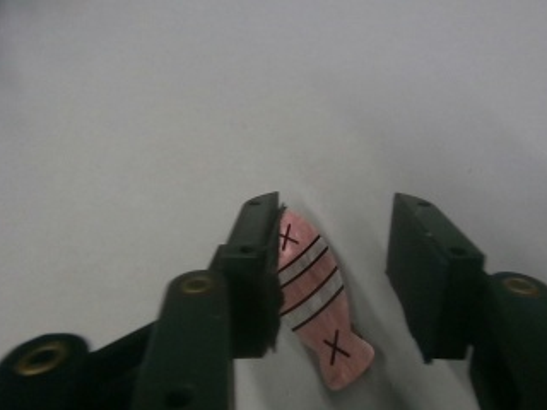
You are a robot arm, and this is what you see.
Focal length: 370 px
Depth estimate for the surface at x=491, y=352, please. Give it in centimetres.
5.7

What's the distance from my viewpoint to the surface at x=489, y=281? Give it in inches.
2.6

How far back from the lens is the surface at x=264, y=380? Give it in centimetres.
10.6

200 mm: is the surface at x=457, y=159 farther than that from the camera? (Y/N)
N

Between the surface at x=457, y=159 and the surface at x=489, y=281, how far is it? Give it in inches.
2.8

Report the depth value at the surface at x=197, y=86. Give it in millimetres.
166

